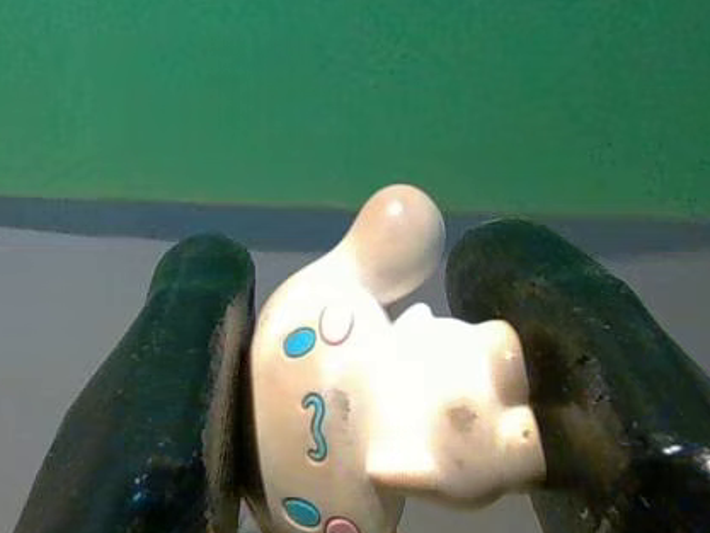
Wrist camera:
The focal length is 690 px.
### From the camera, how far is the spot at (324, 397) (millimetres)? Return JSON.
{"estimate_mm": 76}

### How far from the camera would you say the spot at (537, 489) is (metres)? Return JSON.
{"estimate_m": 0.078}

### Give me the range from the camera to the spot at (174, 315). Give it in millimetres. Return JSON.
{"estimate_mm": 74}

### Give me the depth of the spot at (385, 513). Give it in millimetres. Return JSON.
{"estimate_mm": 78}

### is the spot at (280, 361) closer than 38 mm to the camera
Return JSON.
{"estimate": false}

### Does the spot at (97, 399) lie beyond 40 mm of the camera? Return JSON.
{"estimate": true}

